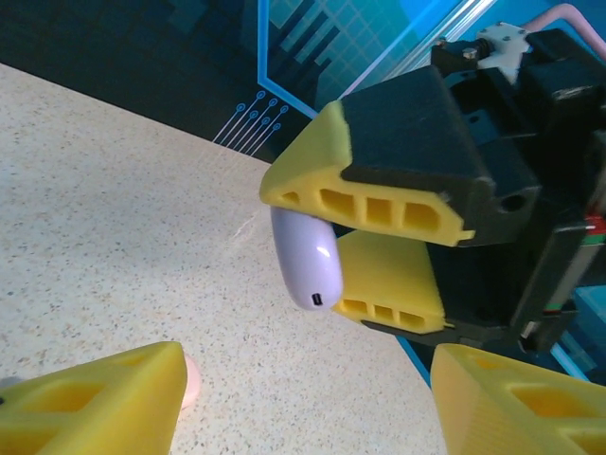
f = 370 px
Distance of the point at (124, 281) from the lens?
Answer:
13.4 in
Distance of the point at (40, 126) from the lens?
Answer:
15.4 in
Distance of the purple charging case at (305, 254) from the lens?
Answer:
4.6 in
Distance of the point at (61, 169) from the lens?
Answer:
14.7 in
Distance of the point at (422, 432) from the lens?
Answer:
21.5 in
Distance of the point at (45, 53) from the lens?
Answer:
17.0 in
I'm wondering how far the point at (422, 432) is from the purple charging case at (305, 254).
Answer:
21.8 in
